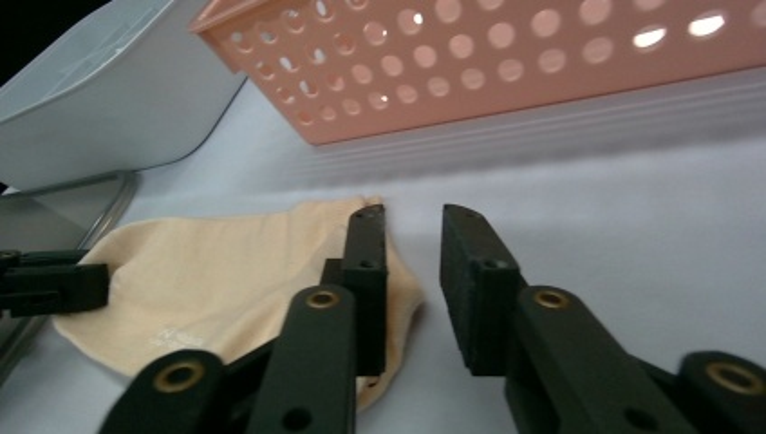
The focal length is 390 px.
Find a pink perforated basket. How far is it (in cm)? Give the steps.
Pixel: (365, 67)
Edges: (248, 72), (719, 72)
Apparent size = 719 - 248 = 471 px
Physical size ~ 18.6 cm
Distance = focal length * physical size / apparent size = 390 * 18.6 / 471 = 15.4 cm
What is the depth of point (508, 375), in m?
0.08
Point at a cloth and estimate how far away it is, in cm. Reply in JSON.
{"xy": [208, 275], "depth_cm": 18.6}
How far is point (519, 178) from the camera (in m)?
0.15
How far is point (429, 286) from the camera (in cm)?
12.5
